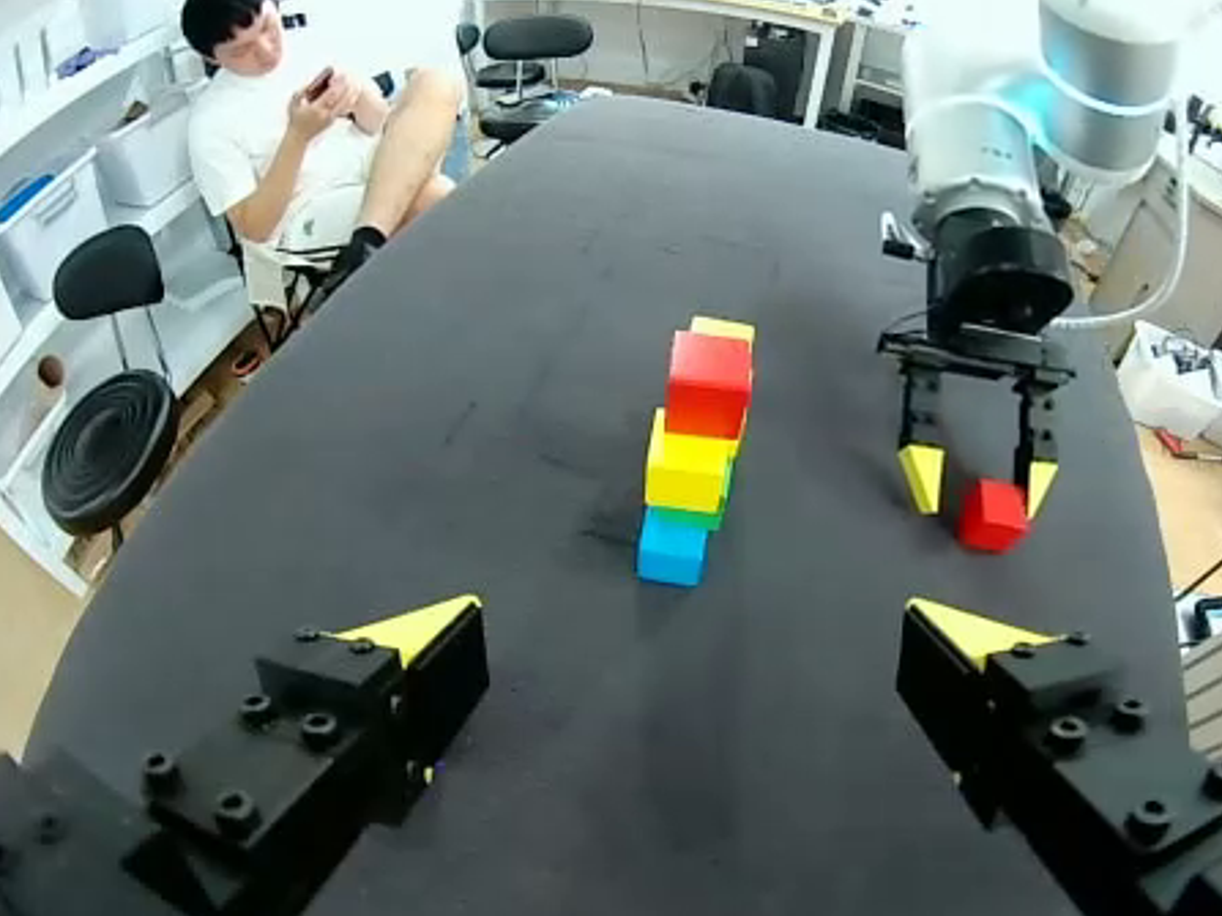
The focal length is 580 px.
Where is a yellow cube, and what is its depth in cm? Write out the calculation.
Pixel: (684, 466)
Edges: (648, 454), (725, 476)
Apparent size = sqrt((725 - 648)^2 + (476 - 454)^2) = 80 px
True size ≈ 3.1 cm
Distance = focal length * true size / apparent size = 580 * 3.1 / 80 = 22.5 cm
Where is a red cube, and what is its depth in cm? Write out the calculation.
Pixel: (709, 365)
Edges: (703, 436), (715, 338)
Apparent size = sqrt((715 - 703)^2 + (436 - 338)^2) = 99 px
True size ≈ 3.8 cm
Distance = focal length * true size / apparent size = 580 * 3.8 / 99 = 22.3 cm
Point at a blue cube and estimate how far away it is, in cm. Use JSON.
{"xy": [673, 548], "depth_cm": 26.0}
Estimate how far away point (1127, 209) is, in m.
1.882
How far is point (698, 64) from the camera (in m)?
2.686
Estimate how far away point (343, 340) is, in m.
0.376
